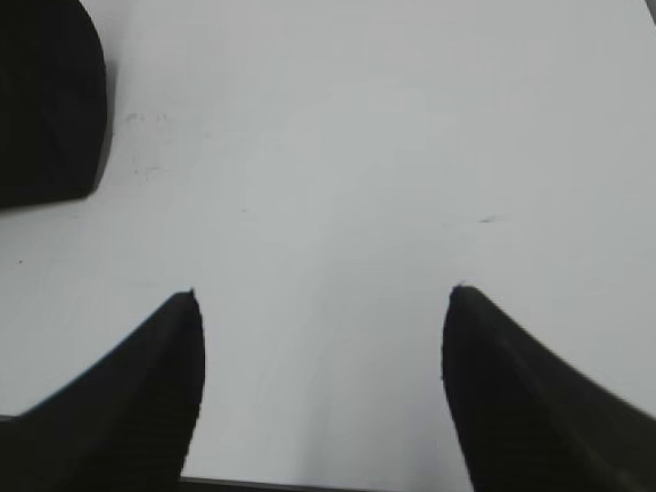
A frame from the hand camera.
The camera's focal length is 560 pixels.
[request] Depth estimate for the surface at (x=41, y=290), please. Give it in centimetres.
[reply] 35.7
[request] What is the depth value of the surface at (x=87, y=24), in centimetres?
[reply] 41.7
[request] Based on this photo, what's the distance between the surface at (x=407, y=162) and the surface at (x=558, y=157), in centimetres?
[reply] 11.0
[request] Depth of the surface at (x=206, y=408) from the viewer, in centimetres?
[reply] 31.8
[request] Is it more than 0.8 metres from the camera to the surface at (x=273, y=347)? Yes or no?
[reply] No.
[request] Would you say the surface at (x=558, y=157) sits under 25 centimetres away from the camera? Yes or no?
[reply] No.
